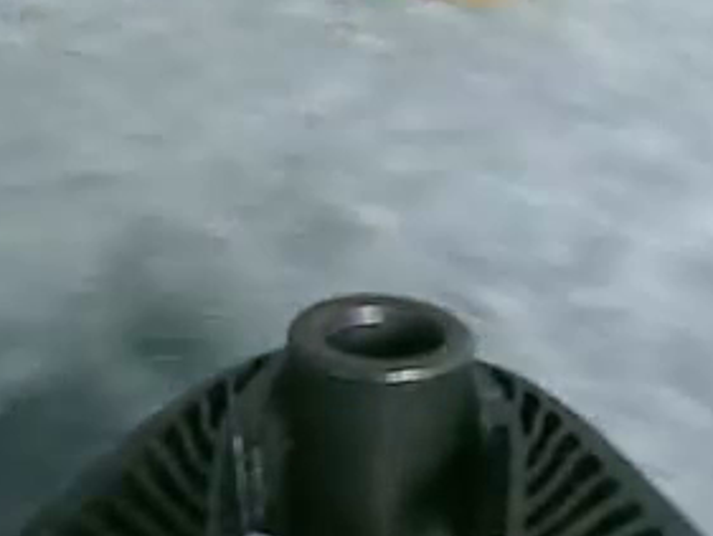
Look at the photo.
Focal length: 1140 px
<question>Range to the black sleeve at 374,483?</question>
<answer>11.4 cm.</answer>
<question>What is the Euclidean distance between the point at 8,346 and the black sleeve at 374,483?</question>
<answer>10.1 cm.</answer>
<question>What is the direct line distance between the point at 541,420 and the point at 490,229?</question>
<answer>10.2 cm.</answer>
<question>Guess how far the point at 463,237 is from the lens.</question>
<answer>21.4 cm.</answer>
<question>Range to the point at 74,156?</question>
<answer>21.6 cm.</answer>
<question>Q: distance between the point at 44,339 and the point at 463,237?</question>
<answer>7.6 cm.</answer>
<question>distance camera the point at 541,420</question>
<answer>11.7 cm.</answer>
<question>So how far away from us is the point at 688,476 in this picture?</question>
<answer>19.4 cm.</answer>
